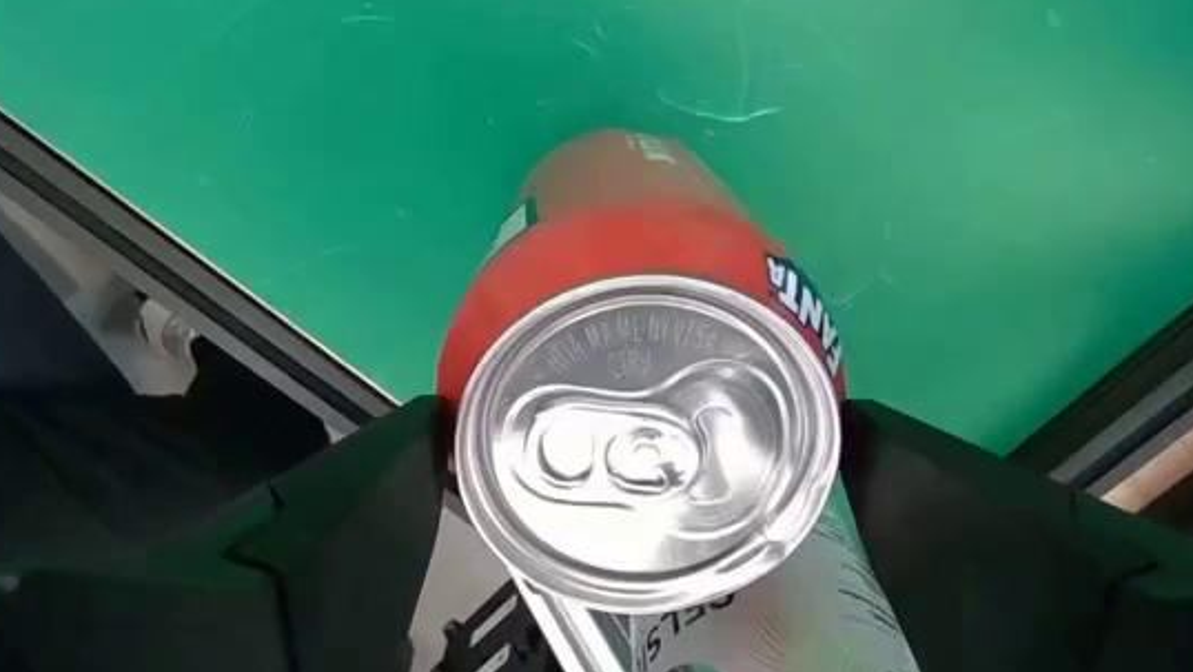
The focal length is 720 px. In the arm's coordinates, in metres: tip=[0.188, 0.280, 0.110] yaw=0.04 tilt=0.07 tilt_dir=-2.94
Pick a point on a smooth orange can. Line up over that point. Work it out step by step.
Smooth orange can: pixel (644, 378)
Spot straight below the gripper: (652, 427)
Offset right in the image ≈ -0.002 m
Offset up in the image ≈ 0.012 m
Image right, in the arm's axes = (cos(yaw), sin(yaw)) = (cos(0.04), sin(0.04)) = (0.999, 0.040)
Image up, in the arm's axes = (-sin(yaw), cos(yaw)) = (-0.040, 0.999)
Move = offset right × image right + offset up × image up = -0.002 × (0.999, 0.040) + 0.012 × (-0.040, 0.999) = (-0.002, 0.012) m
New position = tip + move = (0.188, 0.280) + (-0.002, 0.012) = (0.186, 0.292) m
Length of the move = √((-0.002)² + 0.012²) = 0.012 m
Already lined up (within 0.02 m)? 0.012 < 0.02, so yes
